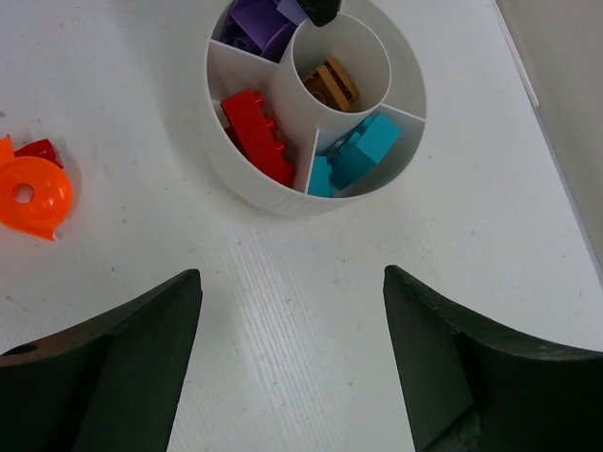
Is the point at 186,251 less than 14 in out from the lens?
Yes
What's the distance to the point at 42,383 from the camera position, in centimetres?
6.1 cm, roughly.
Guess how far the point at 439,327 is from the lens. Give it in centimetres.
About 8.8 cm from the camera.
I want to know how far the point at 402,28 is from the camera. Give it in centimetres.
38.0 cm, roughly.
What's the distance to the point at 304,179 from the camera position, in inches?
The camera is 8.9 in from the point at 304,179.
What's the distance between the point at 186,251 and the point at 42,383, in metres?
About 0.229 m apart.
